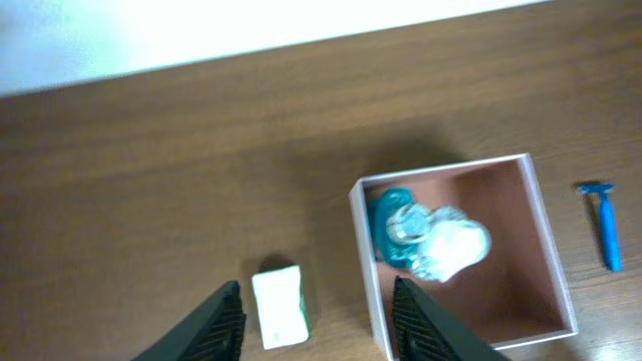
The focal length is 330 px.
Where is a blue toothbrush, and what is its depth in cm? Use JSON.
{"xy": [600, 190], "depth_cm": 43.4}
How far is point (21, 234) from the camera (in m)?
0.434
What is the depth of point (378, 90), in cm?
47.4
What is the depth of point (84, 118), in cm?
46.8
